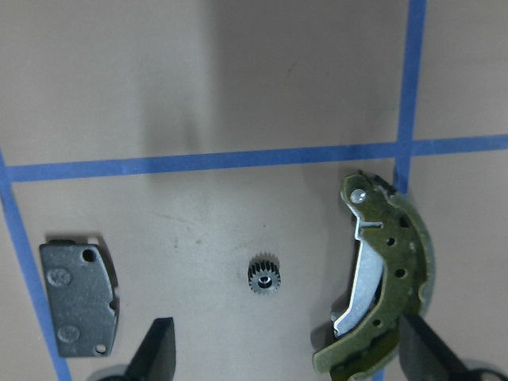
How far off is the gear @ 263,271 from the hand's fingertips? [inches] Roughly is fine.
Measured at the fingertips, my distance to the gear @ 263,271 is 3 inches.
